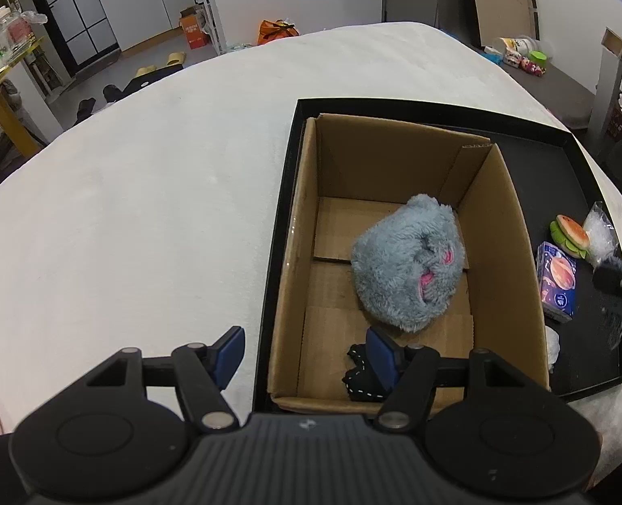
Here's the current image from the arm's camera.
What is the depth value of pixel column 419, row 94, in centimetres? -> Around 36.6 centimetres
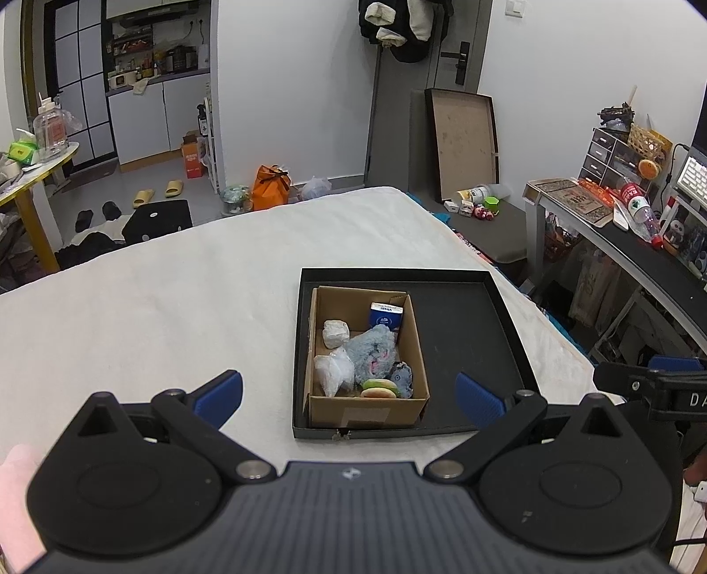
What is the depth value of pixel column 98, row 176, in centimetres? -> Around 199.3 centimetres
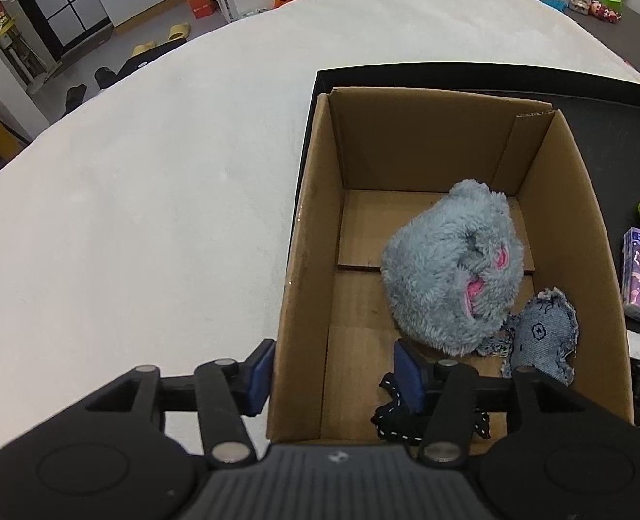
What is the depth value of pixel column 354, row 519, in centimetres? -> Around 4.3 centimetres
